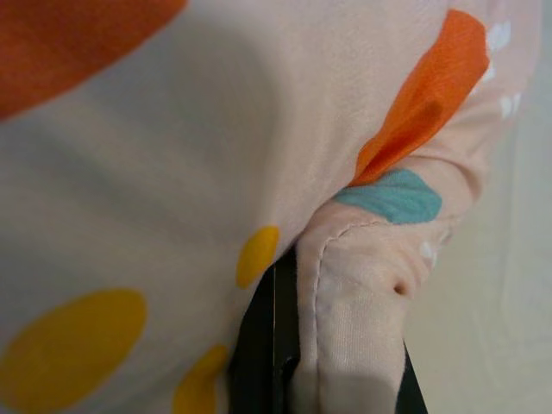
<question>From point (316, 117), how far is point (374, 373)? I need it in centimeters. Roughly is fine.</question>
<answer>5</answer>
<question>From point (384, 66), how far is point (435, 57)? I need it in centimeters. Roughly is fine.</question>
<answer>2</answer>
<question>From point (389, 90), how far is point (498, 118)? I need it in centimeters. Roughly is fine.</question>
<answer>8</answer>
